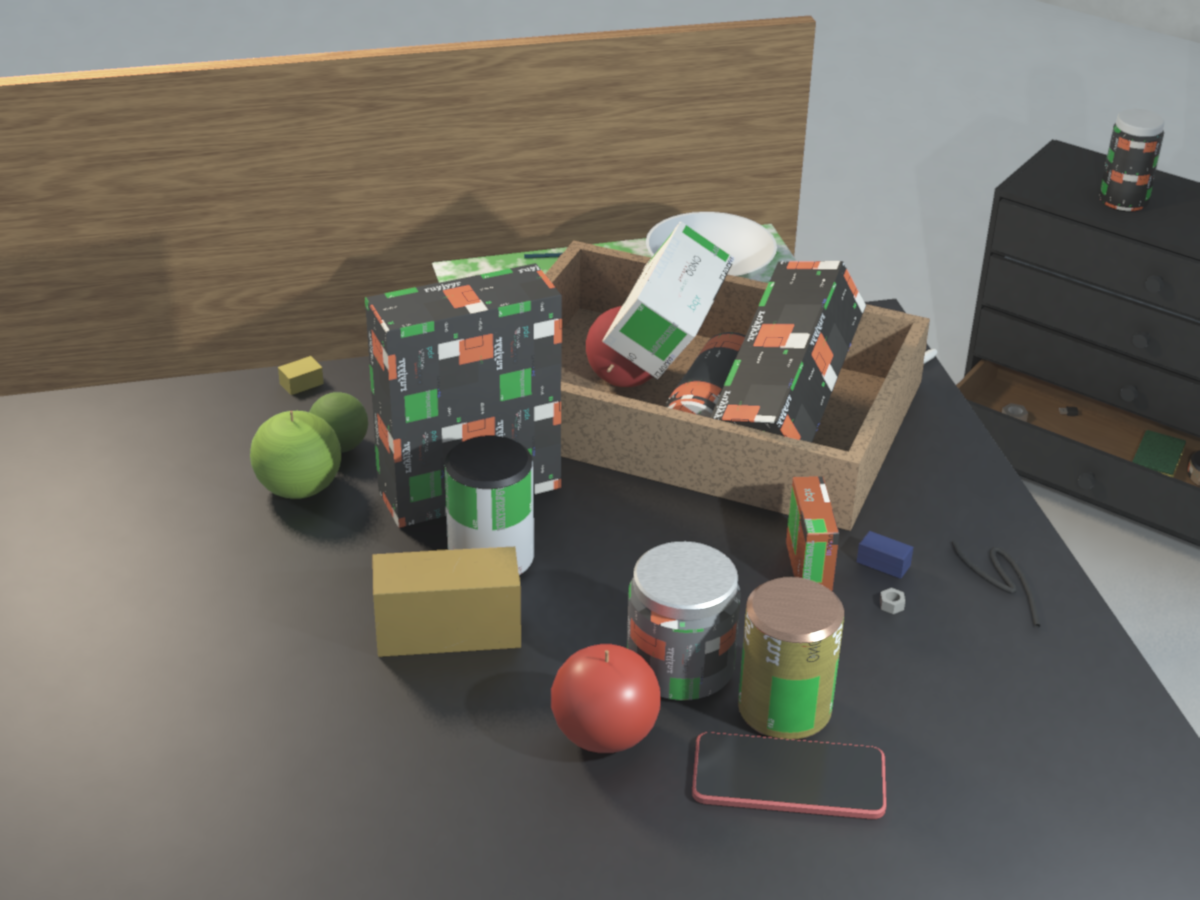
range to the block located at <884, 554>	5.1 ft
range to the phone located at <789, 775>	4.5 ft
range to the nut located at <892, 601>	5.0 ft
